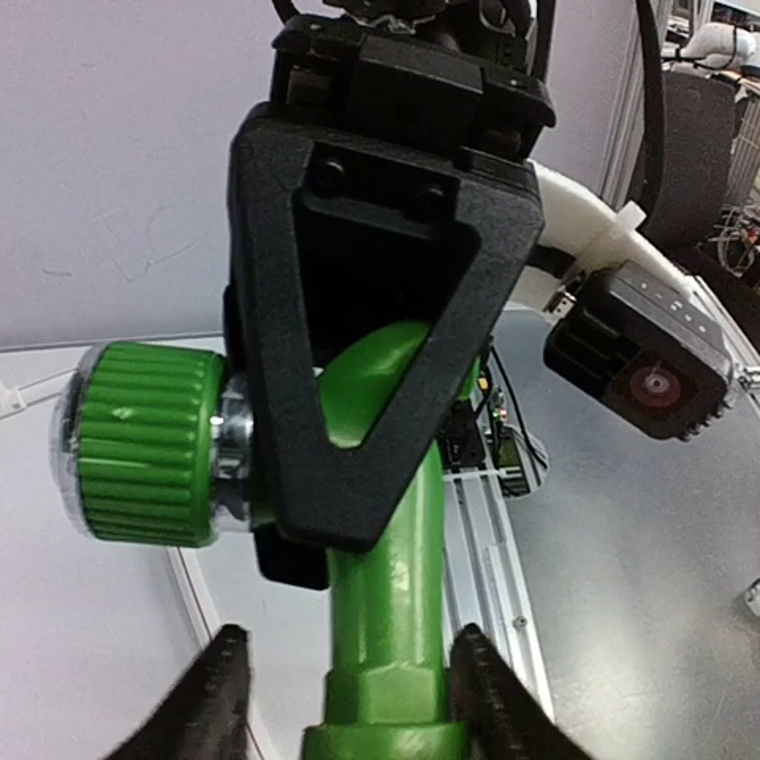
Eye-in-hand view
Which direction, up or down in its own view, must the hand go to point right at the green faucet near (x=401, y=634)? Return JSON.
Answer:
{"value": "up"}
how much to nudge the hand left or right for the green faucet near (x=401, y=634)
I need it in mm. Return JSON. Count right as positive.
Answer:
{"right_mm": 7}
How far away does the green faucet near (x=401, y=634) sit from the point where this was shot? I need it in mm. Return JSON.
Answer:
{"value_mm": 74}
